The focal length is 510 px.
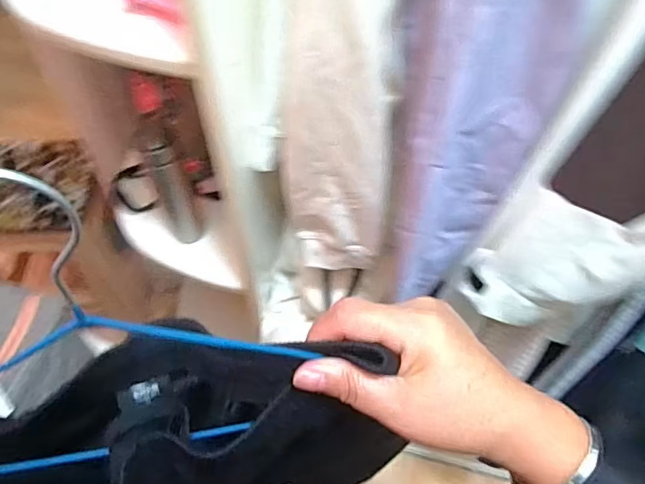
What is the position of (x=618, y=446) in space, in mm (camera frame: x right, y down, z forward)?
(450, 311, 783)

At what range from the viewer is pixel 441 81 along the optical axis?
0.431 meters

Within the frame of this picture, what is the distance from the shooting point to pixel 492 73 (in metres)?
0.416

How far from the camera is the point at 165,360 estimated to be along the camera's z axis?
0.386 m

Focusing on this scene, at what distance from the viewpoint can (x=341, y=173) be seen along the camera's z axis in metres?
0.571

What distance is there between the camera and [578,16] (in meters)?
0.382

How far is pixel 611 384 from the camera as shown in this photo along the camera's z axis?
0.716 m

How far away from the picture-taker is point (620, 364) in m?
0.695

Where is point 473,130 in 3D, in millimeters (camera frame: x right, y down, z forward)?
(137, -101, 467)

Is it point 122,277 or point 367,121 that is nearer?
point 367,121

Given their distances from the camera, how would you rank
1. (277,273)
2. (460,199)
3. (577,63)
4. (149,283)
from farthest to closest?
1. (149,283)
2. (277,273)
3. (460,199)
4. (577,63)

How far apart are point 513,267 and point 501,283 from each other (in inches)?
1.14

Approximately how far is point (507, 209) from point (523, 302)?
11.8cm

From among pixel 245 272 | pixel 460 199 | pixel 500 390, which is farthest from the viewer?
pixel 245 272

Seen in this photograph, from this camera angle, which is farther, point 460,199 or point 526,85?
point 460,199

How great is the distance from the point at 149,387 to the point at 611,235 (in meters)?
0.417

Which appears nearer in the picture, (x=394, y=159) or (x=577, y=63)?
(x=577, y=63)

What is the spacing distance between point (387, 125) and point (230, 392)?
31.2 centimetres

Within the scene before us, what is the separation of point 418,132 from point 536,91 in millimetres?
103

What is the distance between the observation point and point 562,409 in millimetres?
271

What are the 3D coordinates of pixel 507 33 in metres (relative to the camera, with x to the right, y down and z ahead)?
(0.141, -0.159, 0.392)

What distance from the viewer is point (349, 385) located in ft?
0.854

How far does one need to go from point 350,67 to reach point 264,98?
0.523ft
